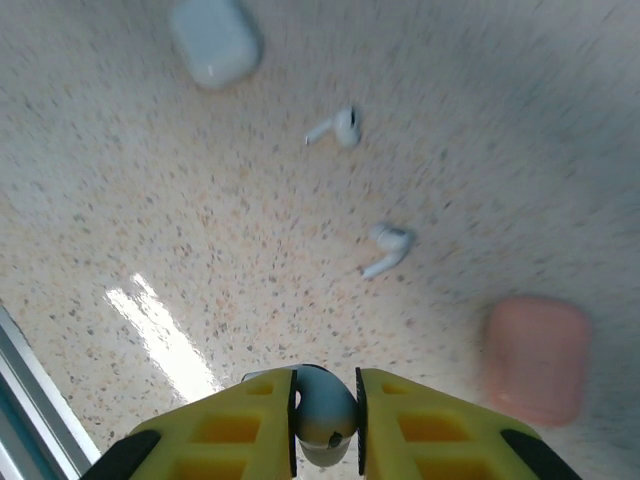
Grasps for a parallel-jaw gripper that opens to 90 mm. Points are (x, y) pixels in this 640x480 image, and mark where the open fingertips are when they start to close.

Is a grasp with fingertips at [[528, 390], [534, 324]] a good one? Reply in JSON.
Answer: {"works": false, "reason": "too_narrow"}

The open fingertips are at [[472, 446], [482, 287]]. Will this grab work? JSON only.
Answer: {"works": false, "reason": "slips"}

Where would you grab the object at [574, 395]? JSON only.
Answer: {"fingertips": [[461, 344], [597, 368]]}

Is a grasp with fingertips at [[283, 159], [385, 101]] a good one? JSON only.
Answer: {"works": true}

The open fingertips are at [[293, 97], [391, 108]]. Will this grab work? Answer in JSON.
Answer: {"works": false, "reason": "slips"}

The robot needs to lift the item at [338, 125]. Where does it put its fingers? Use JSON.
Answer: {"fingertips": [[283, 129], [387, 132]]}

